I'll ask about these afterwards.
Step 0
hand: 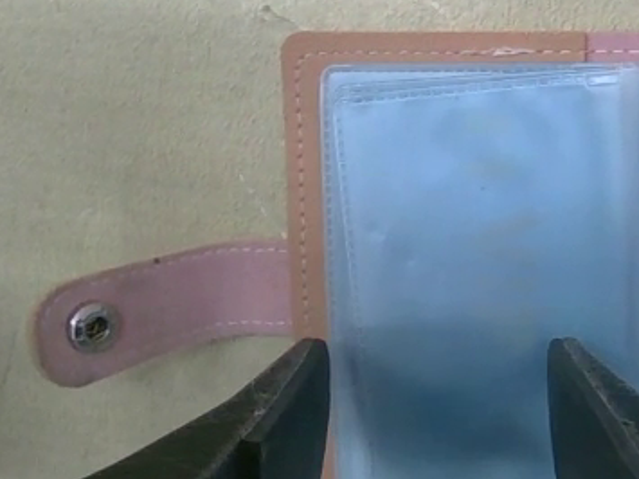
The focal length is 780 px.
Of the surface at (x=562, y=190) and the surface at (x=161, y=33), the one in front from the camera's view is the surface at (x=562, y=190).
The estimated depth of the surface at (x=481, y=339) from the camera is 0.149m.
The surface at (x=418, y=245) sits 0.148m from the camera.
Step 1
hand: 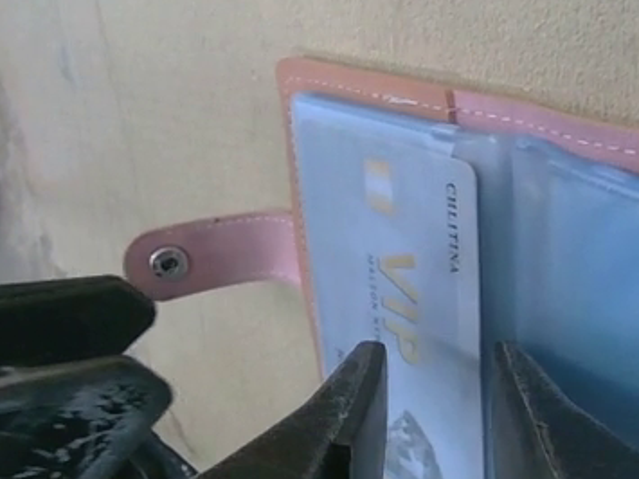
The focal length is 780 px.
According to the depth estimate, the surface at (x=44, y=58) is 0.345m from the camera.
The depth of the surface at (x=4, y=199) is 0.500m.
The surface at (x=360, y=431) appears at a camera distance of 0.100m.
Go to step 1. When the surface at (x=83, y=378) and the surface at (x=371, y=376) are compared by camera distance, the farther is the surface at (x=83, y=378).
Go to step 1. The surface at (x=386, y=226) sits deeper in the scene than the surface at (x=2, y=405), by 0.022m.
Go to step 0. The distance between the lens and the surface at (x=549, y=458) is 0.153m.
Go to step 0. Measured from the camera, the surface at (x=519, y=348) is 0.147m away.
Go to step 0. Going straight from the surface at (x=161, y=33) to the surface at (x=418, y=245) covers 0.071m.
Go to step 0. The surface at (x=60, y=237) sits 0.192m from the camera.
